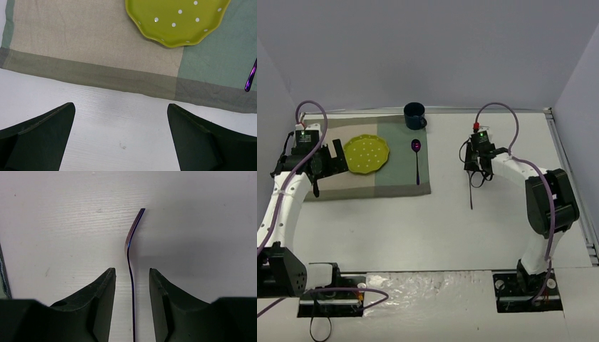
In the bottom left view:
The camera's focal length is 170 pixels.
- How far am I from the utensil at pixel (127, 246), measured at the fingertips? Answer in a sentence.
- The gap between the jaw tips and the utensil at pixel (127, 246) is about 44 mm.
